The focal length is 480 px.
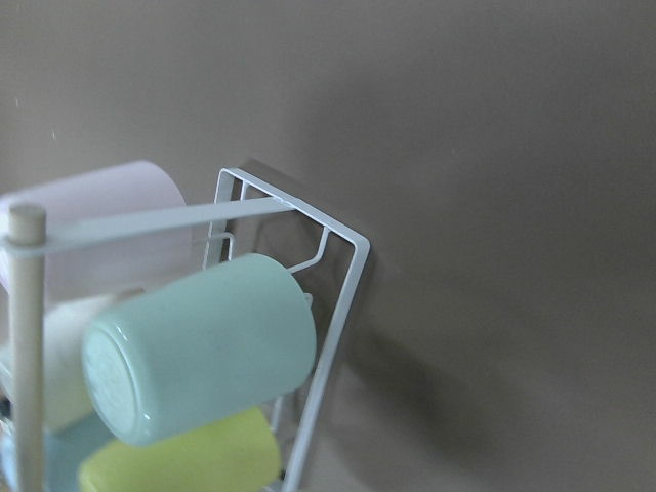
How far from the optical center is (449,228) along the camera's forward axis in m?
0.265

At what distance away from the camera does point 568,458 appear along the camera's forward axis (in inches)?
9.66

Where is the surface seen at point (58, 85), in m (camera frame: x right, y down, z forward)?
(-0.290, -0.176, 0.512)

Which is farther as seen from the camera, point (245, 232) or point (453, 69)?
point (245, 232)

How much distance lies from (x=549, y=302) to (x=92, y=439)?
10.95 inches

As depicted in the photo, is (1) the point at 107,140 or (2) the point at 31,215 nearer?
(2) the point at 31,215

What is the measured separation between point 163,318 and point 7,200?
11.2 cm

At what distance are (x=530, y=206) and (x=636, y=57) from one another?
0.251ft

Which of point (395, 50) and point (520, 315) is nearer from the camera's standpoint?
point (520, 315)

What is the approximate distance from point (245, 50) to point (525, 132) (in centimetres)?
20.5

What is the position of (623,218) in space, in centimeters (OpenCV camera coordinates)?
(13.3, -1.4, 21.4)

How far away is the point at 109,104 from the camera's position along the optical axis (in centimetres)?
45.6

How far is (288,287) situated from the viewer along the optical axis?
0.748 ft

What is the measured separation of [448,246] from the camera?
26.7 cm

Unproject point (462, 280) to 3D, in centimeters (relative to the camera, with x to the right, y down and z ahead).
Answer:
(7.5, 1.7, 26.5)

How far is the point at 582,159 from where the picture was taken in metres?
0.220

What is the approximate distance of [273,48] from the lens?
323mm

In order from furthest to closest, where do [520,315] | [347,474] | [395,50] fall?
[347,474], [395,50], [520,315]

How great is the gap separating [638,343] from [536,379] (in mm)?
52

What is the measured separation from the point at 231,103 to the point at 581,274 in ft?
0.856

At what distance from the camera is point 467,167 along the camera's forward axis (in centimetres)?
25.4

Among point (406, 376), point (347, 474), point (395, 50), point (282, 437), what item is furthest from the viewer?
point (282, 437)

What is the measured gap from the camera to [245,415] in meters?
0.252
